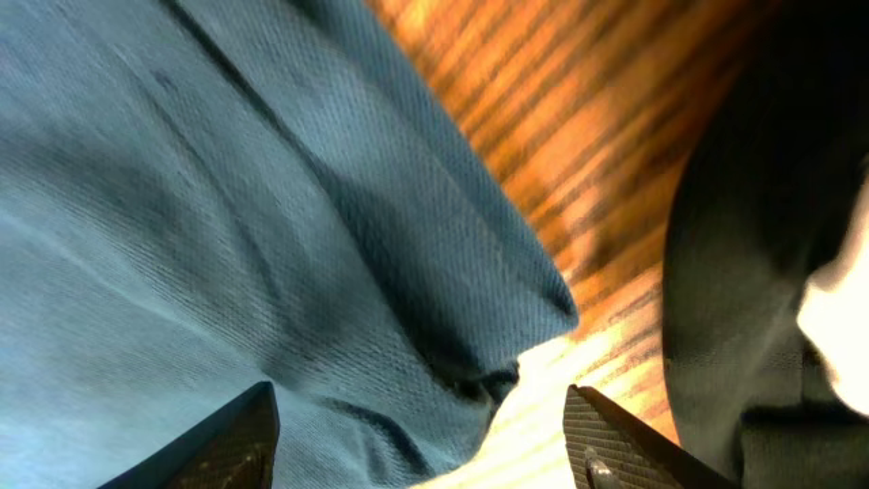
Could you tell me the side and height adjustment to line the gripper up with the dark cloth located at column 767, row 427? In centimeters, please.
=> right 7.6 cm / down 0.7 cm
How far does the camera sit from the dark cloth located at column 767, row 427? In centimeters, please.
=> around 9.8 cm
